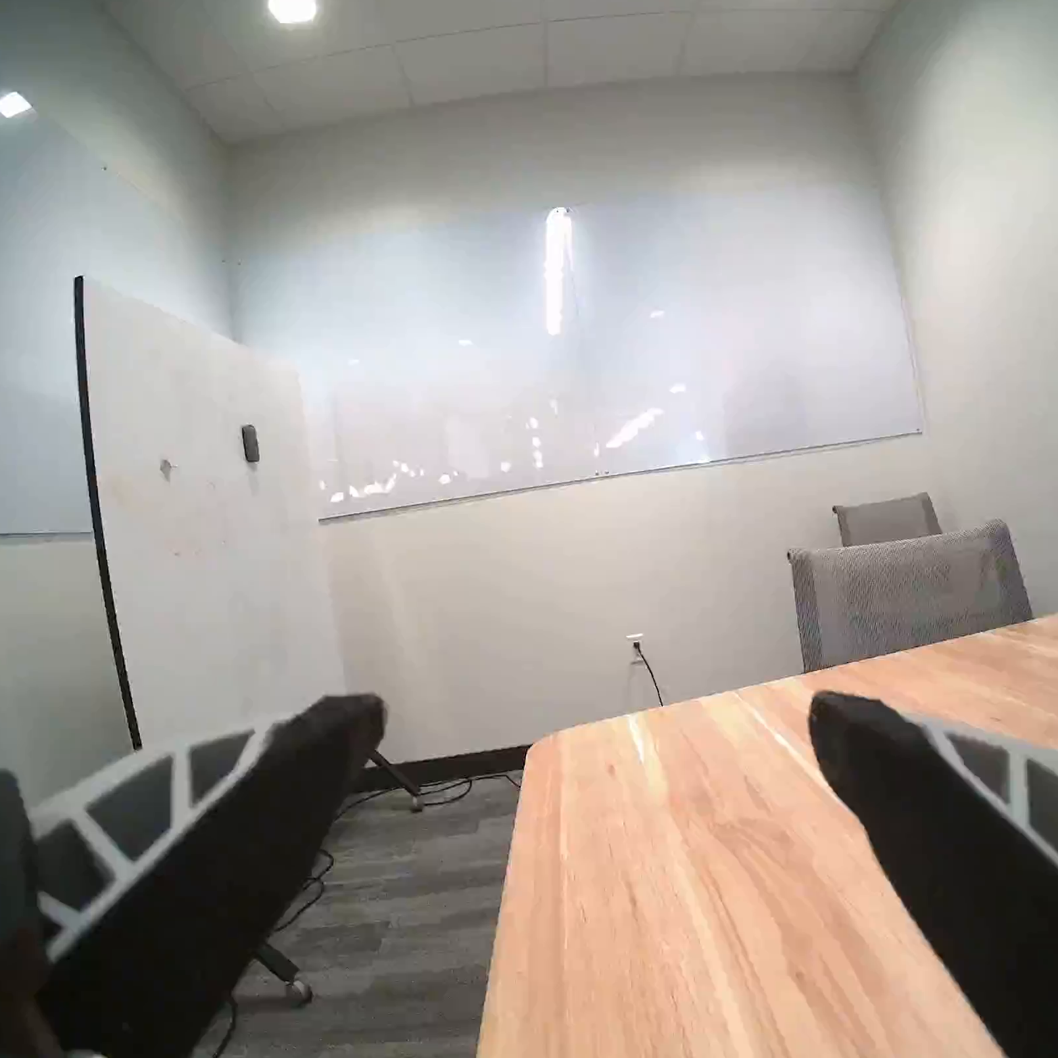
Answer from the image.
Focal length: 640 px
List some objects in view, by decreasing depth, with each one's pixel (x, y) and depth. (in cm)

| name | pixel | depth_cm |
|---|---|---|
| glossy wall whiteboard | [539, 346] | 273.4 |
| gray mesh chair | [913, 516] | 270.4 |
| white rolling whiteboard | [217, 595] | 176.3 |
| gray mesh chair | [856, 602] | 125.0 |

